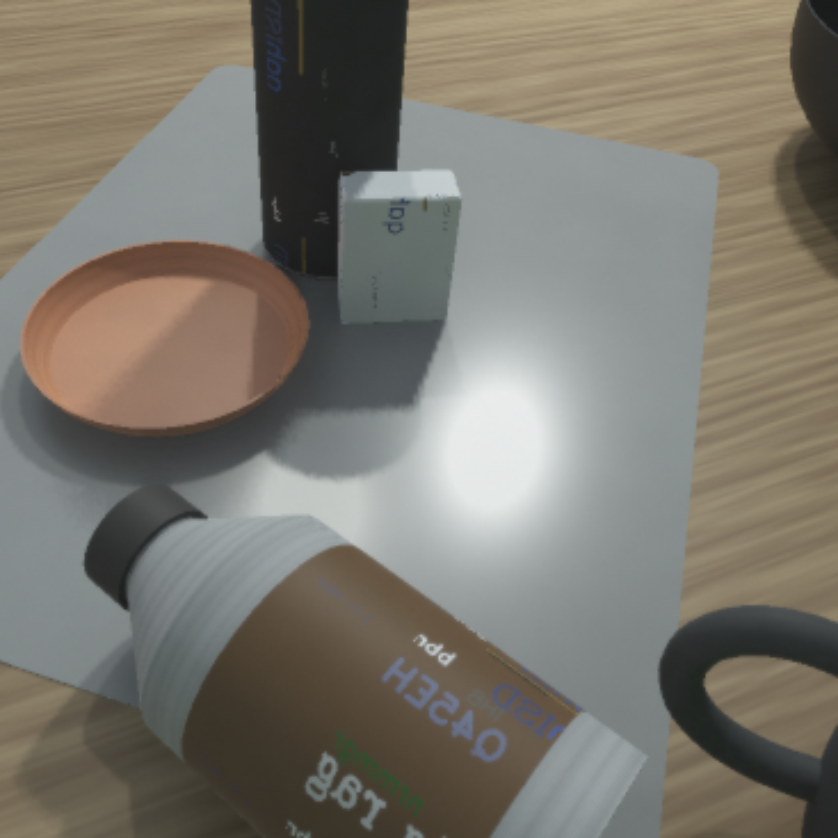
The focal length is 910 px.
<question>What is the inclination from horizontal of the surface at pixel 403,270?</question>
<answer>Around 90 deg</answer>
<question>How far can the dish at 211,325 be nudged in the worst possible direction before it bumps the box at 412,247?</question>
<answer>Around 1.4 cm</answer>
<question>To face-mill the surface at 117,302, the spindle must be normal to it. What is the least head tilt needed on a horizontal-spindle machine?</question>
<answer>Around 89 deg</answer>
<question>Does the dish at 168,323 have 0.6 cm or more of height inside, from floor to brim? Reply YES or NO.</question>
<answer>YES</answer>
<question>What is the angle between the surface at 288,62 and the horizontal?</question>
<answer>Around 90 deg</answer>
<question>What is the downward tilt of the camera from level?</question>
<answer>Around 47 deg</answer>
